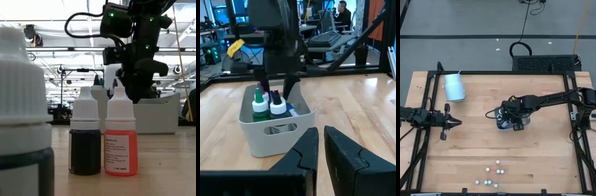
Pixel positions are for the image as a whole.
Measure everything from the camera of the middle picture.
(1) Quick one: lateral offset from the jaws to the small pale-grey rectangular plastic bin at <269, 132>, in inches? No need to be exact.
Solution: left: 3 in
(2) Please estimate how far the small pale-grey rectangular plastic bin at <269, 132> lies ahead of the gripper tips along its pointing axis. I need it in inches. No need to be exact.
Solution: 7 in
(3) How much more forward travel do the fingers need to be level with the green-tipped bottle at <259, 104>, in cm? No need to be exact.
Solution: 18 cm
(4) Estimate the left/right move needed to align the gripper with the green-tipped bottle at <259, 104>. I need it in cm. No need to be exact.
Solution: left: 8 cm
